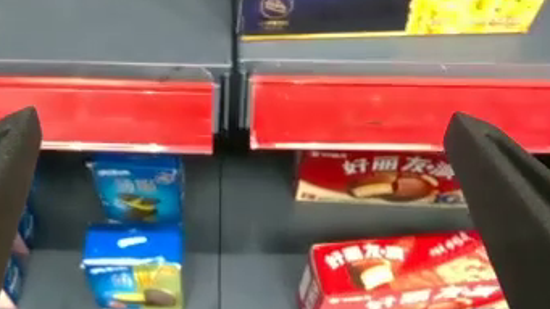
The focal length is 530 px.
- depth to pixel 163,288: 557 mm
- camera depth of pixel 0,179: 90 mm
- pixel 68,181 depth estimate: 675 mm
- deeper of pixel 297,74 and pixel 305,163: pixel 305,163
